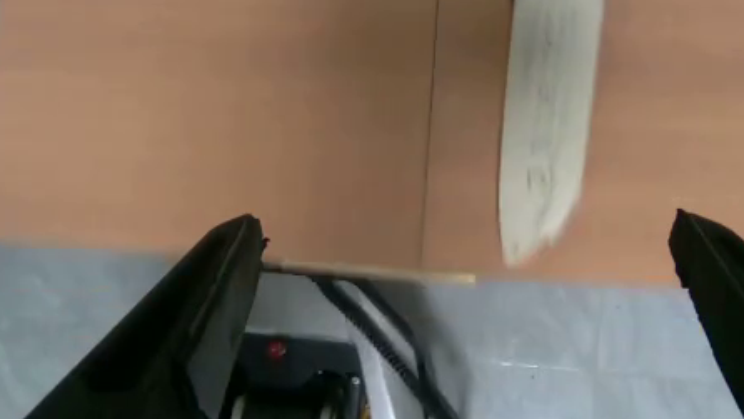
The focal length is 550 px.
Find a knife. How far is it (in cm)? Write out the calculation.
Location: (547, 92)
Opposite edges: (505, 99), (590, 107)
Apparent size = sqrt((590 - 505)**2 + (107 - 99)**2) = 85 px
Actual size ~ 3.9 cm
Depth = focal length * actual size / apparent size = 550 * 3.9 / 85 = 25.2 cm
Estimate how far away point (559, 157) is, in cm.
24.9
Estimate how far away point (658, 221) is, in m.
0.283
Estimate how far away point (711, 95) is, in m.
0.272
